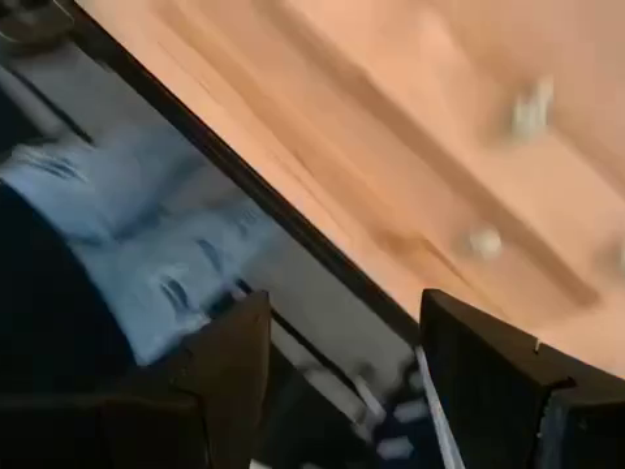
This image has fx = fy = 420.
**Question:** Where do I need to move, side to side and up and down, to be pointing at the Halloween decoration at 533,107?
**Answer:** right by 7.0 centimetres, then up by 4.5 centimetres

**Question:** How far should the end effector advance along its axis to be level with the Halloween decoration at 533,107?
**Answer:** 6.3 centimetres

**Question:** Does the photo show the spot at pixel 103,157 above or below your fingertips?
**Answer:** above

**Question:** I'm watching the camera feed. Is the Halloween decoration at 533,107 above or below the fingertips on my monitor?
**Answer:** above

